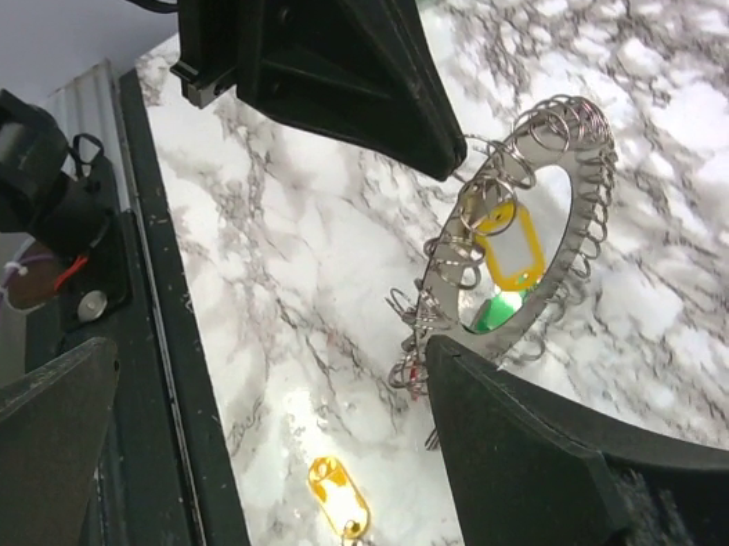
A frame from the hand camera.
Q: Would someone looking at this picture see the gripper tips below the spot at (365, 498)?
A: No
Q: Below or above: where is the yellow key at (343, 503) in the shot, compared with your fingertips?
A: Below
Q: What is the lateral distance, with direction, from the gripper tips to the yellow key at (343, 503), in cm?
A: Right 3.7cm
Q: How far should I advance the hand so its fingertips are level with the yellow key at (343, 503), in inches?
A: 0.7in
